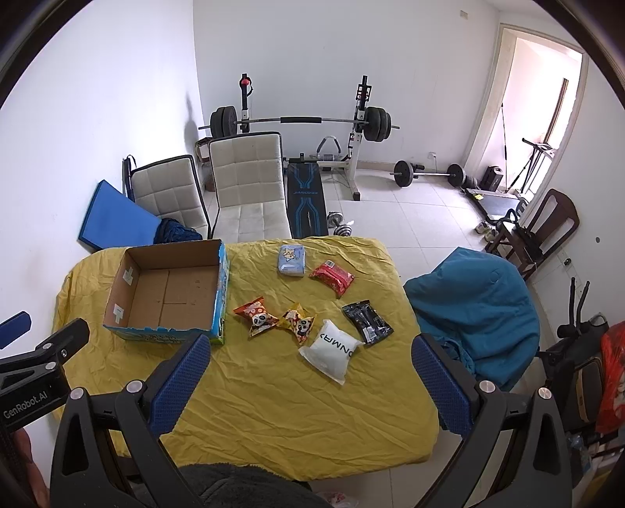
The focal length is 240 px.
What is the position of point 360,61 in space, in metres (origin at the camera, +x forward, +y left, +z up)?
(1.450, -0.426, 1.717)

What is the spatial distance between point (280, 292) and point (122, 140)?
1089 millimetres

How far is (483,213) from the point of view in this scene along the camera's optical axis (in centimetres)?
205.2

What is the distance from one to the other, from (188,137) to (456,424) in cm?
213.0

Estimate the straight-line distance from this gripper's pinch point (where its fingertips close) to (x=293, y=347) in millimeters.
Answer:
436

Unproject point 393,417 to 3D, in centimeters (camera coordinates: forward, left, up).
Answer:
(43.7, -18.6, -33.5)

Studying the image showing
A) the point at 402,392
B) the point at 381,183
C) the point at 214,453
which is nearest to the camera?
the point at 214,453

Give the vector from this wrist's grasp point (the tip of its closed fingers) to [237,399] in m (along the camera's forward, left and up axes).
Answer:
(0.324, 0.157, -0.251)

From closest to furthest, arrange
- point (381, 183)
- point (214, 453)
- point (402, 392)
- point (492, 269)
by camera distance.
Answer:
1. point (214, 453)
2. point (402, 392)
3. point (492, 269)
4. point (381, 183)

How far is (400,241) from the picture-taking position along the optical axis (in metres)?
1.731

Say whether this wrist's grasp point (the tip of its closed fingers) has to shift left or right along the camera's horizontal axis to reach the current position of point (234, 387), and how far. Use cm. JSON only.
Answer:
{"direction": "left", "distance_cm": 16.6}

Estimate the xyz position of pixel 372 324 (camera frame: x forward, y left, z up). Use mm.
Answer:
(558, -150, -138)

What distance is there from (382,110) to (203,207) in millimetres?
1498

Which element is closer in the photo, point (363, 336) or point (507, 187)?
point (363, 336)

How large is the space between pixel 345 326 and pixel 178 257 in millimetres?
486

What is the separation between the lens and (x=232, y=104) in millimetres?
1704

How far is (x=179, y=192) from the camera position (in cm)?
102.2

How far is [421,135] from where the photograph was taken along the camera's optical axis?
6.682 ft

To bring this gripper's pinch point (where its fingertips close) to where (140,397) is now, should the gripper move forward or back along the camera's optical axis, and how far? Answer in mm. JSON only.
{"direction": "back", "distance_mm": 67}

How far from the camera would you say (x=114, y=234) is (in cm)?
75.7

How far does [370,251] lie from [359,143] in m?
1.552

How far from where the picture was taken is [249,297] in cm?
61.2

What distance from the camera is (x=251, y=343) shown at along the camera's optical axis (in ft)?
1.762

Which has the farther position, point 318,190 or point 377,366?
point 318,190

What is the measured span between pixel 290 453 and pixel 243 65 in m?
2.353

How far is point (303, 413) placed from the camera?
1.462 feet

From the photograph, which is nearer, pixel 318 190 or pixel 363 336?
pixel 363 336
